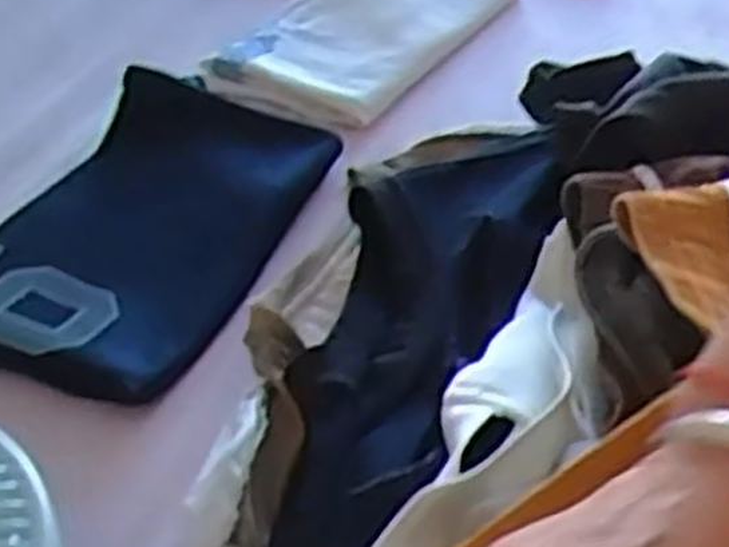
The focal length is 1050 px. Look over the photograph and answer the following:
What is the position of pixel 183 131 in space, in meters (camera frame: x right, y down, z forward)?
(-0.113, -0.089, 0.660)

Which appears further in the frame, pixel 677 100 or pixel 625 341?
pixel 677 100

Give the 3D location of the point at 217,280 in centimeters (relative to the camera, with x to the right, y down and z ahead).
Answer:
(-8.0, 0.4, 57.1)

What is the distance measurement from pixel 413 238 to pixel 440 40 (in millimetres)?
236

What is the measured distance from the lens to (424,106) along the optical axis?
2.346ft

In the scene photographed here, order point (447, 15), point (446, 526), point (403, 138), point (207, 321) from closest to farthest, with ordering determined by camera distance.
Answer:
point (446, 526) < point (207, 321) < point (403, 138) < point (447, 15)

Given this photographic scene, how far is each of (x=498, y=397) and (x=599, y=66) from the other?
293 millimetres

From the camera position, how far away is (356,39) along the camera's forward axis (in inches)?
29.62

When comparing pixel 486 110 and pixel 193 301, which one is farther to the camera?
pixel 486 110

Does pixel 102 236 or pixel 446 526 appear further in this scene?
pixel 102 236

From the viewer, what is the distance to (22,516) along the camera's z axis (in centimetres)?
39.3

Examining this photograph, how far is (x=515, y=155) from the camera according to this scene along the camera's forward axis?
0.655 metres

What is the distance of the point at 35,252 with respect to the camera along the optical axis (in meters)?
0.570

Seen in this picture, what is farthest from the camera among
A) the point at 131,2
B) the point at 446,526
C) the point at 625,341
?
the point at 131,2

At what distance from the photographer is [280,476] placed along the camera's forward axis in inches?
17.76

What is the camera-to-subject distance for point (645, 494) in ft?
0.898

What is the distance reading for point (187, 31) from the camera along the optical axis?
916 millimetres

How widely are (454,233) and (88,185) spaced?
21.9cm

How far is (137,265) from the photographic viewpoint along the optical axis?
57.2 centimetres

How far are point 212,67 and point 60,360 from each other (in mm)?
308

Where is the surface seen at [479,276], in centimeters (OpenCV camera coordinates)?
(5.9, 0.1, 53.7)

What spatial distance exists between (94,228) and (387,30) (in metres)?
0.278

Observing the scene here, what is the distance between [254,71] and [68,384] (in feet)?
0.976
